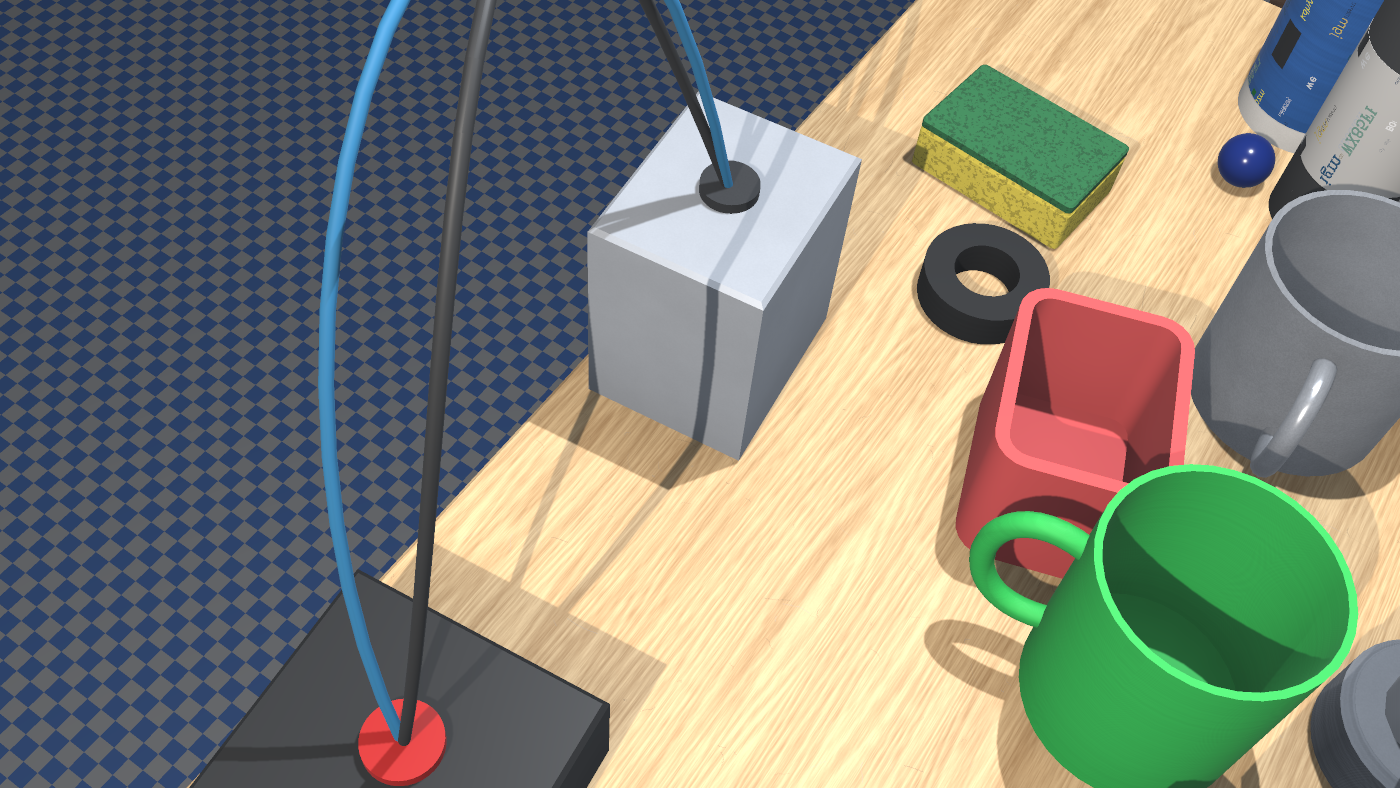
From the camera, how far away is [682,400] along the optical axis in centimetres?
59.7

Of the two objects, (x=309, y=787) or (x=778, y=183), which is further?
(x=778, y=183)

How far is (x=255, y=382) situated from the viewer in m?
1.601

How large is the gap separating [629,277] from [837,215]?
3.73 inches

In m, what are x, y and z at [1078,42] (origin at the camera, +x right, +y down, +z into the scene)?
(0.219, -0.204, 0.792)

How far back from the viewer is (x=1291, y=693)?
453 millimetres

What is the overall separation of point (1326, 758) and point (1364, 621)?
0.077 meters

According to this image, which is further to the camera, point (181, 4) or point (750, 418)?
point (181, 4)

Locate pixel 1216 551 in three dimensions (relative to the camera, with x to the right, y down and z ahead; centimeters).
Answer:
(20.3, 6.2, 53.8)

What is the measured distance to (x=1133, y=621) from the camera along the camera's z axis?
0.575 m

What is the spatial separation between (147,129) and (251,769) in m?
1.548

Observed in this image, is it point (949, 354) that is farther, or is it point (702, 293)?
point (949, 354)

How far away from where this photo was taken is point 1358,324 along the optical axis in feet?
2.142

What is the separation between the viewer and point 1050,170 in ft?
2.243

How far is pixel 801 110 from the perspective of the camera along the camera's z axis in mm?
1921

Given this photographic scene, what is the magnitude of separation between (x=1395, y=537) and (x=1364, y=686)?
10.9 cm

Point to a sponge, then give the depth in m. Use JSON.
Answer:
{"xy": [1019, 155], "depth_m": 0.688}

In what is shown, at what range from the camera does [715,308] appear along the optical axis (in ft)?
1.759
